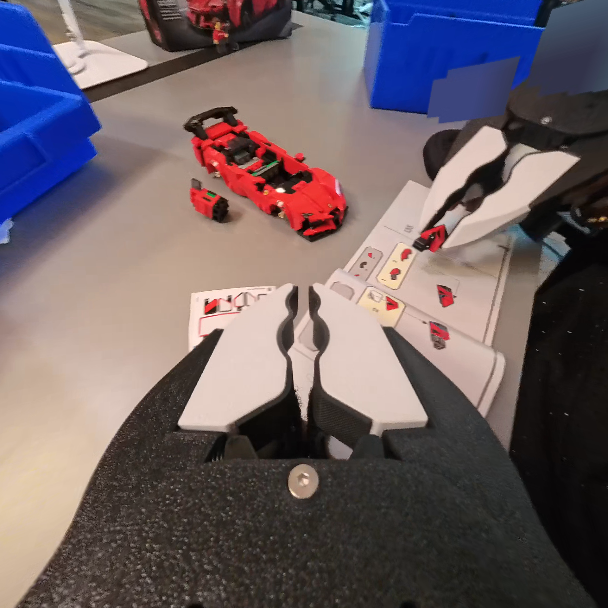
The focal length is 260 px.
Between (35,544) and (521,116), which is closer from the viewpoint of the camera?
(35,544)

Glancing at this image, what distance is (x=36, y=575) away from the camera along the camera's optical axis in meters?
0.116

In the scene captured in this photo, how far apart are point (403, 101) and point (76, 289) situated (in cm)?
47.1

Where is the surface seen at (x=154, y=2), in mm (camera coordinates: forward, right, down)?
(405, -238, -479)

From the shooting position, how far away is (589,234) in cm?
27.0

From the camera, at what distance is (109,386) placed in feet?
0.528

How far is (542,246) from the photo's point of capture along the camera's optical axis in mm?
259

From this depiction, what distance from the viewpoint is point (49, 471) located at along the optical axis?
137 mm

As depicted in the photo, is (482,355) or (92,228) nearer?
(482,355)

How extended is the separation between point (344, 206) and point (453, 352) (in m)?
0.160

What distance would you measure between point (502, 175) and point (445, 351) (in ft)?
0.534

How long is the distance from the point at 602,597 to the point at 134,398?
0.290 m

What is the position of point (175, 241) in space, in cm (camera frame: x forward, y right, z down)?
(22.7, -11.4, -5.6)

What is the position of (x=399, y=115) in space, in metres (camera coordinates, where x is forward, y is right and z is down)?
(0.390, 0.146, -0.288)

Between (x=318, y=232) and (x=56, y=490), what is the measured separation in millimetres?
240

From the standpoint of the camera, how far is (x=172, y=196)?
0.258 metres

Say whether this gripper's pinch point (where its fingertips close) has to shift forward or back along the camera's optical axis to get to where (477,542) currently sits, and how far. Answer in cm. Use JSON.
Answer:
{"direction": "back", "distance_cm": 10.2}

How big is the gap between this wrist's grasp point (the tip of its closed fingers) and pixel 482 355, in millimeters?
124

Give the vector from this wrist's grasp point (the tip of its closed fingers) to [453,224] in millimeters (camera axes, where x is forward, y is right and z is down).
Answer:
(109, 149, -70)

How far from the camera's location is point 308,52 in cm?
50.4

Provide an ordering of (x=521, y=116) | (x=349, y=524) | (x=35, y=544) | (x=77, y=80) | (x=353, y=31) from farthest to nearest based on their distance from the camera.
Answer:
(x=353, y=31)
(x=77, y=80)
(x=521, y=116)
(x=35, y=544)
(x=349, y=524)

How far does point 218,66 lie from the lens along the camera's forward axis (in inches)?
17.13

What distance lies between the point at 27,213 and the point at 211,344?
27.5cm

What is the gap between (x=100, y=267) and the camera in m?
0.206

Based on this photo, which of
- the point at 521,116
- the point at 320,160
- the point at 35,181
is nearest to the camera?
the point at 521,116

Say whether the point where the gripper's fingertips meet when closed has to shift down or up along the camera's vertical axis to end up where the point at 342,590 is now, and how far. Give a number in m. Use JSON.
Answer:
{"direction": "down", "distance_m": 0.051}

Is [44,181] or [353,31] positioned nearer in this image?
[44,181]
